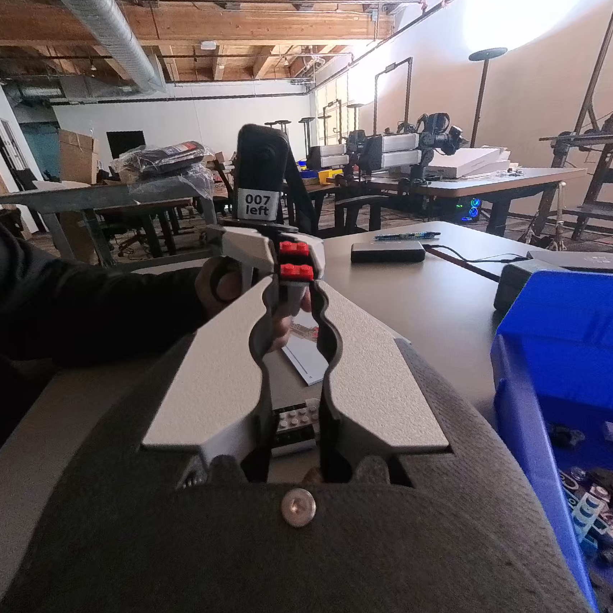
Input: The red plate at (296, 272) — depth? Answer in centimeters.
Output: I'd say 14.5 cm.
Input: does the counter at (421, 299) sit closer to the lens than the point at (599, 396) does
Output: No.
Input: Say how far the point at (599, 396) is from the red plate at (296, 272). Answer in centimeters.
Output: It's about 25.4 cm.
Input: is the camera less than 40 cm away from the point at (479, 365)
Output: Yes.
